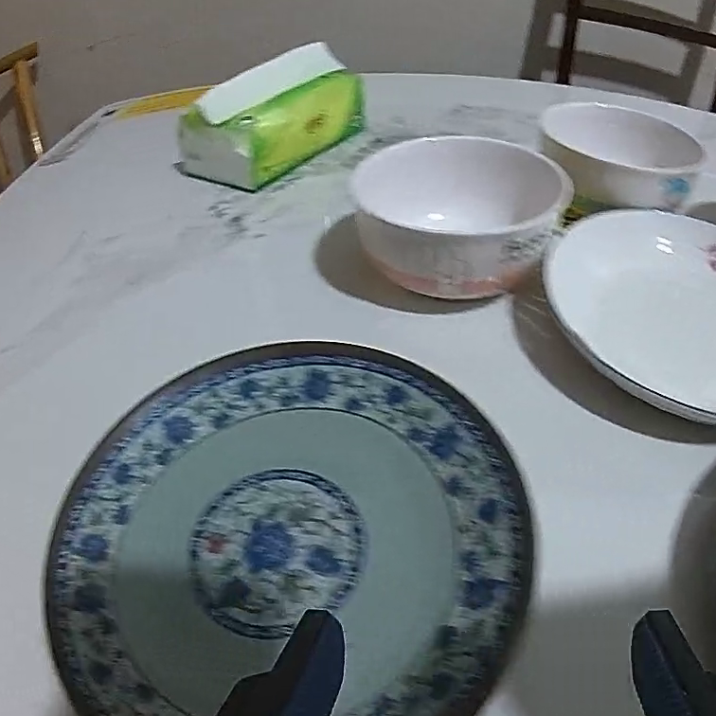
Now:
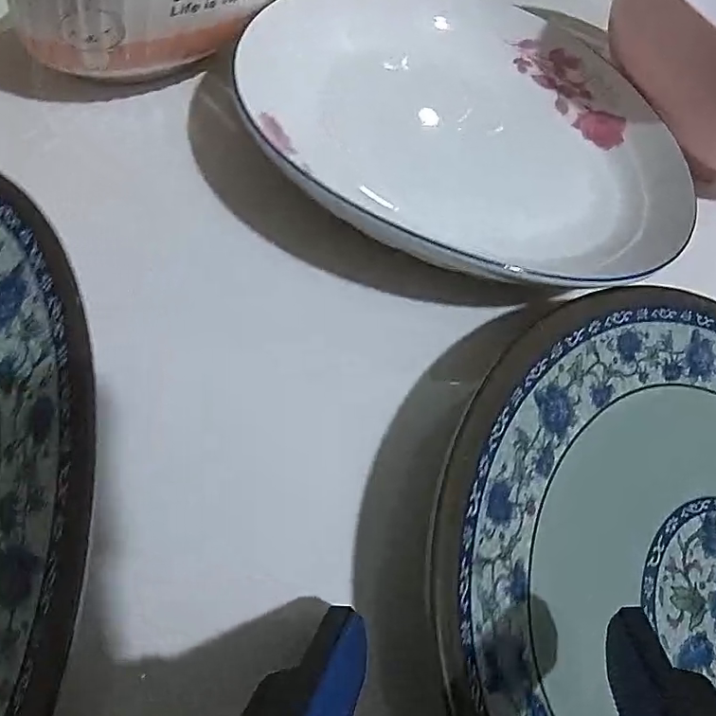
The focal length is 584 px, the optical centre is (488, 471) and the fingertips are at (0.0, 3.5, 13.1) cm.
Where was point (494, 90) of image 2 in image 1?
[701, 289]
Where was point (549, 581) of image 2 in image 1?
out of view
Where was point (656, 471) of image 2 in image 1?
out of view
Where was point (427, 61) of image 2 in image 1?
[656, 274]
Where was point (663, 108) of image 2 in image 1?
out of view
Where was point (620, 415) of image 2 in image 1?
out of view
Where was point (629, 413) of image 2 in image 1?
out of view
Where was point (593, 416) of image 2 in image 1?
out of view
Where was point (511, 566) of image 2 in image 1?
out of view
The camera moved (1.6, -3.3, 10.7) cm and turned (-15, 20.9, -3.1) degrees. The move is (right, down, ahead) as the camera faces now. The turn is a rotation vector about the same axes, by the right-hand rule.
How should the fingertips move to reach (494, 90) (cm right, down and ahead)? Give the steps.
Same point in image 1: (701, 289)
Lens distortion: too large to triangulate
Depth by eye: about 20.8 cm
Right of the camera: about 0.3 cm
Down from the camera: about -16.0 cm
From the fingertips = (right, down, depth) - fingertips = (0.3, -16.0, 20.8) - (0.0, 3.5, 13.1) = (0.3, -19.5, 7.7) cm
Between the fingers? no
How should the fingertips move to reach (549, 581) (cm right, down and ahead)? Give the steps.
Same point in image 1: out of view, so can't triangulate
Depth by eye: about 14.2 cm
Right of the camera = (x - centre x) * depth / focal length = (549 - 488) * 14.2 / 584 = 1.5 cm
Down from the camera = (y - centre y) * depth / focal length = (581 - 471) * 14.2 / 584 = 2.7 cm
From the fingertips = (right, down, depth) - fingertips = (1.5, 2.7, 14.2) - (0.0, 3.5, 13.1) = (1.5, -0.8, 1.1) cm
Between the fingers? maybe
